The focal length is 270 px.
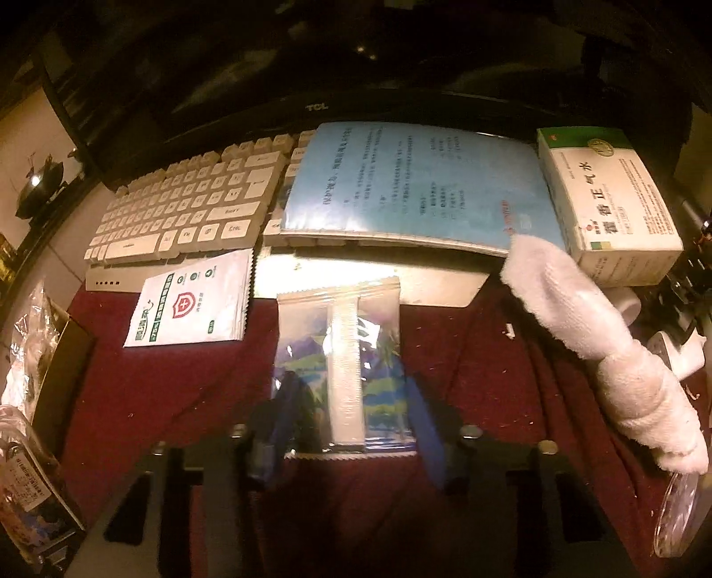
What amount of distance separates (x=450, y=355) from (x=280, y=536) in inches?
4.80

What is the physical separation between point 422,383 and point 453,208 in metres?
0.101

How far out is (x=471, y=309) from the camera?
0.468 feet

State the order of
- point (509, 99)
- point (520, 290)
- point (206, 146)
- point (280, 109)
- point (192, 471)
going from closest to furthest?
point (192, 471) → point (520, 290) → point (509, 99) → point (280, 109) → point (206, 146)

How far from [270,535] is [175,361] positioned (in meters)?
0.120

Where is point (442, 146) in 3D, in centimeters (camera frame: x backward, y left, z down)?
(-15.9, -6.4, -11.3)

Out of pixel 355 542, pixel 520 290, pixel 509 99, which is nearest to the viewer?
pixel 355 542

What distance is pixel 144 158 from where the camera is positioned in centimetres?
22.2

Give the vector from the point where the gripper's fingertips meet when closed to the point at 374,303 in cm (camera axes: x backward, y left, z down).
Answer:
(-0.3, -1.0, -3.8)

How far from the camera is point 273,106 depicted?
0.183m

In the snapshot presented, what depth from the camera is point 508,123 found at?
15.5 cm

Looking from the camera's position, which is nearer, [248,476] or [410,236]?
[248,476]

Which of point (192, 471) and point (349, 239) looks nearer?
point (192, 471)

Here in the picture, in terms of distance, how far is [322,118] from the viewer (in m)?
0.191

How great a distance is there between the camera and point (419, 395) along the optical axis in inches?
3.83

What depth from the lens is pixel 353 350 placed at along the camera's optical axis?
123 mm

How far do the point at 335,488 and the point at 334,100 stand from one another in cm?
26.0

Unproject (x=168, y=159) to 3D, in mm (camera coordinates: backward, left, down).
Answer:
(-229, 213, -171)

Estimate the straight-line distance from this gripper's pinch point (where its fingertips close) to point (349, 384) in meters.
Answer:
0.012

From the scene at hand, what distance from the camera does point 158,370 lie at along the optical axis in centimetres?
14.6

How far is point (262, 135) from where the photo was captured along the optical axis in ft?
0.686

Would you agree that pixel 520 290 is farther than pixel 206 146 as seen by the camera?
No

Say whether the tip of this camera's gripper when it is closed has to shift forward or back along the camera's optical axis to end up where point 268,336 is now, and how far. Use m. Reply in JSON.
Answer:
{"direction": "forward", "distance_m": 0.022}

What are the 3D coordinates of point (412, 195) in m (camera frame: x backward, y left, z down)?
(-0.149, -0.036, -0.066)

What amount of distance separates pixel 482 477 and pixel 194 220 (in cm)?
23.6

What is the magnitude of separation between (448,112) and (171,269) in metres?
0.259

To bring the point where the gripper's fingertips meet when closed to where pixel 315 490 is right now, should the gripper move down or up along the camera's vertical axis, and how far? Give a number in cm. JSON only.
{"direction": "down", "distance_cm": 4.5}
